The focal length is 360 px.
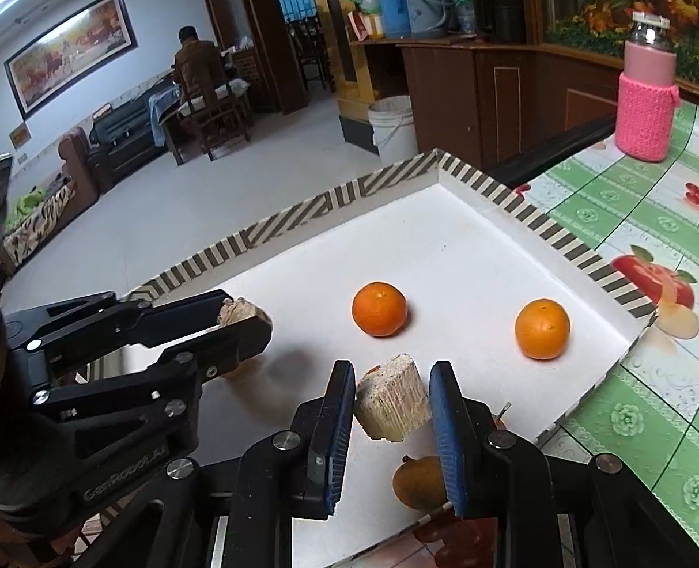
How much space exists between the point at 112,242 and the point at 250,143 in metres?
1.457

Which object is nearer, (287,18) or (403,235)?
(403,235)

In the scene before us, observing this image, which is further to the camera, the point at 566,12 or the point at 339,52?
the point at 339,52

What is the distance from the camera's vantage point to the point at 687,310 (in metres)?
0.170

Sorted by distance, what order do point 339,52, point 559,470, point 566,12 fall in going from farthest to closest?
point 339,52 > point 566,12 > point 559,470

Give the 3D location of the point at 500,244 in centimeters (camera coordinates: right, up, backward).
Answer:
(11.3, 3.0, -24.9)

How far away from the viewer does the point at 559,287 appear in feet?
0.695

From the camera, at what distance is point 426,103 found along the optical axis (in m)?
1.447

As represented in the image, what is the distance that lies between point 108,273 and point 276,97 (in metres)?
2.363

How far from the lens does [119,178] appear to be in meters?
3.471

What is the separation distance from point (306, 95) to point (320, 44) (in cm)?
83.6

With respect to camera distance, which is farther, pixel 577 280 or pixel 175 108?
pixel 175 108

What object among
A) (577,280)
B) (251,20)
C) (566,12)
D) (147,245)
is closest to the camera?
(577,280)

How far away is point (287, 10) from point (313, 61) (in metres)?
0.813

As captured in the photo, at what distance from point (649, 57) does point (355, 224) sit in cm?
37.8

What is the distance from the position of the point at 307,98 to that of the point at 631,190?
3.754 meters

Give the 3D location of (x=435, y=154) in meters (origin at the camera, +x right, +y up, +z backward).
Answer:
(0.074, 0.113, -0.289)

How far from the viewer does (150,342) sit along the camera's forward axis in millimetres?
151

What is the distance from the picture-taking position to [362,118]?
80.37 inches

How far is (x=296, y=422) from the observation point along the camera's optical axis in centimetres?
9.1

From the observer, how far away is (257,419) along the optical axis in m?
0.194

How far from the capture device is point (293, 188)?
2025 millimetres

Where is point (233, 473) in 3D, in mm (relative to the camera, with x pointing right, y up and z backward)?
(-29, -45, -74)
